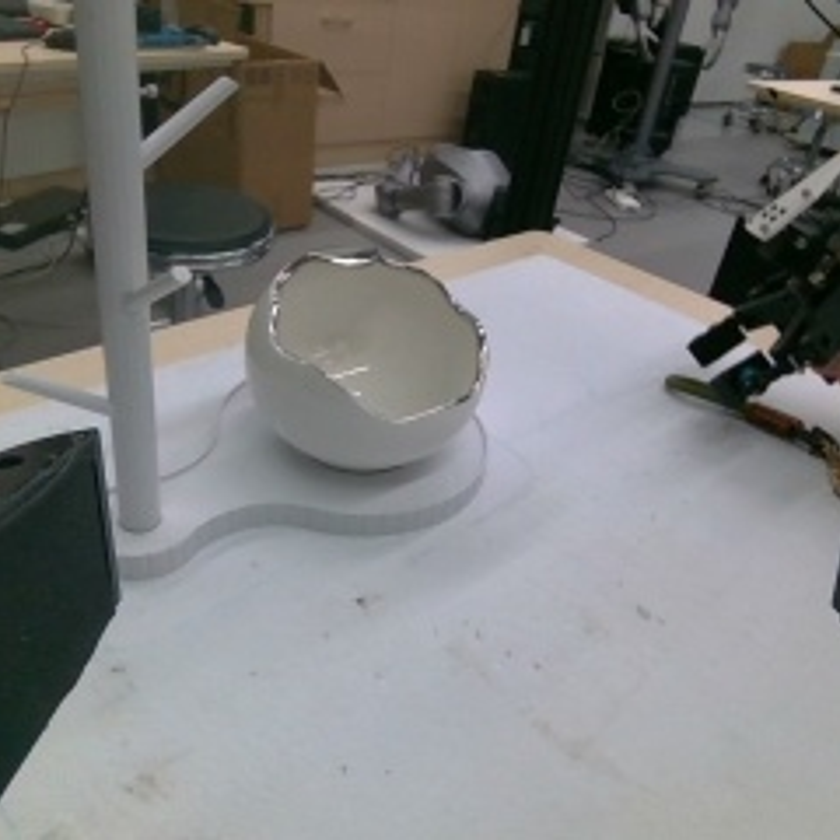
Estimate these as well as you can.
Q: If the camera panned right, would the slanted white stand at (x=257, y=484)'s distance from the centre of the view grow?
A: yes
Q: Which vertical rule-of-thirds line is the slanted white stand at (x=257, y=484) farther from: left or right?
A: right
